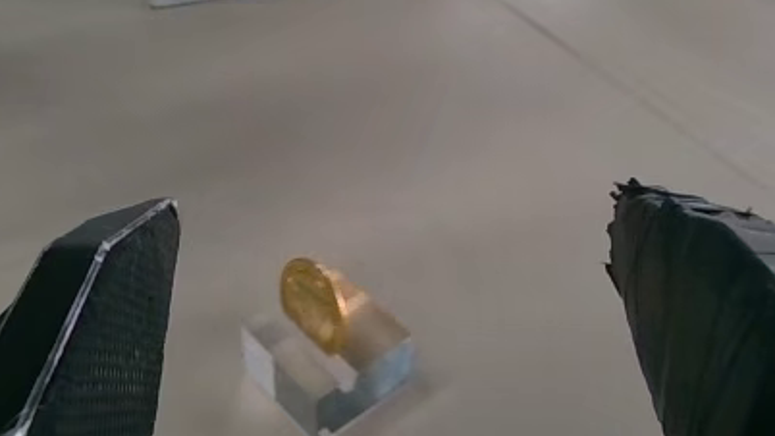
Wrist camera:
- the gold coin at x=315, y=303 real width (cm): 1.4
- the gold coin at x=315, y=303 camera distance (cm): 16.6
